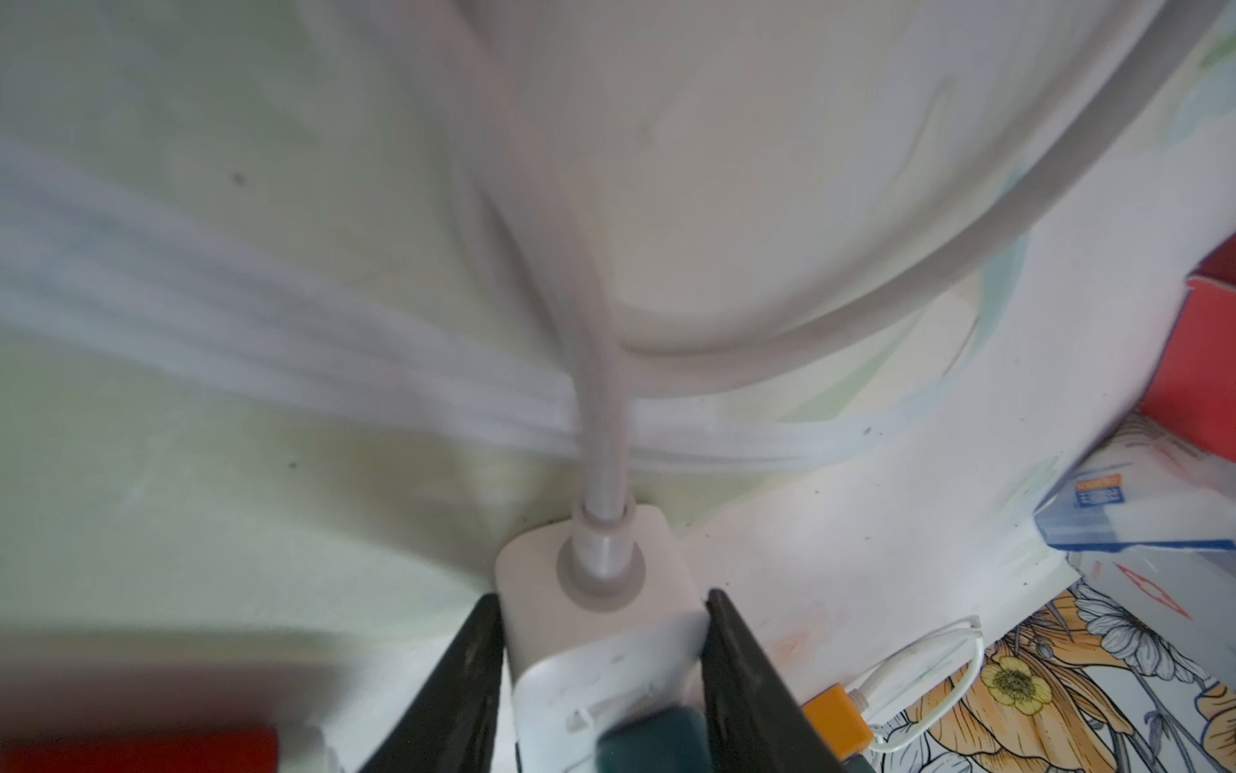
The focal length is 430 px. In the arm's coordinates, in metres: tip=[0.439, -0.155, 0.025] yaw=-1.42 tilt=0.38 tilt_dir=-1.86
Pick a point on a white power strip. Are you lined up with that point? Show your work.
White power strip: pixel (602, 662)
Spot straight below the gripper: (605, 619)
Offset right in the picture ≈ -0.004 m
Offset up in the picture ≈ 0.006 m (measured in the arm's xy plane; from this camera angle, the point appears below the landing spot)
Picture right, in the arm's axes = (cos(yaw), sin(yaw)) = (cos(-1.42), sin(-1.42)) = (0.150, -0.989)
Picture up, in the arm's axes = (-sin(yaw), cos(yaw)) = (0.989, 0.150)
Move = offset right · picture right + offset up · picture up = -0.004 · (0.150, -0.989) + 0.006 · (0.989, 0.150) = (0.005, 0.005) m
Target = tip + move = (0.439, -0.155) + (0.005, 0.005) = (0.444, -0.150) m
Distance to move = √(0.005² + 0.005²) = 0.007 m
Lined up (within 0.02 m)? 0.007 < 0.02, so yes
